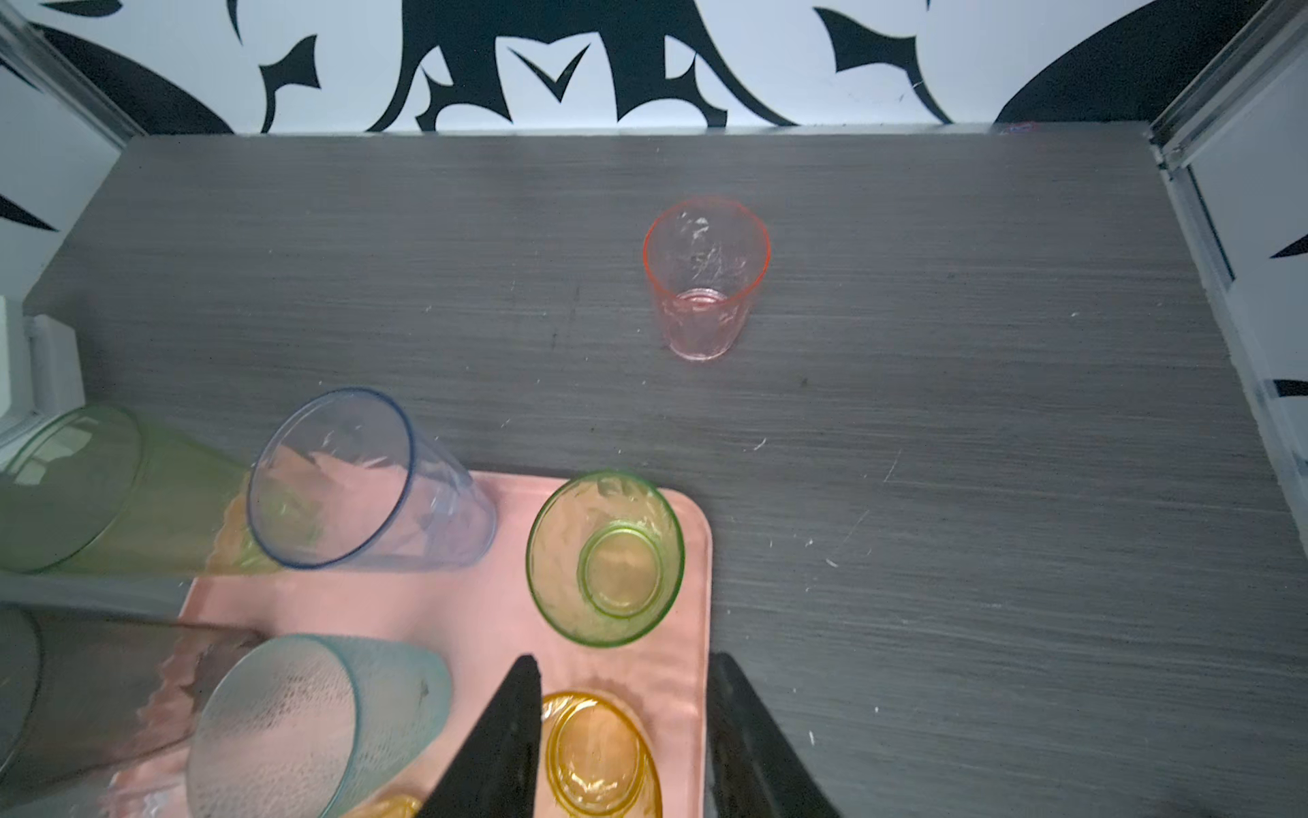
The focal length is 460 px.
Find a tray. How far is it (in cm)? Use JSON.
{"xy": [470, 615], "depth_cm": 32.2}
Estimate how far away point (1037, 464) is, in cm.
31.9
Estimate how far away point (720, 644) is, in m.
0.300
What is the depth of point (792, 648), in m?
0.294
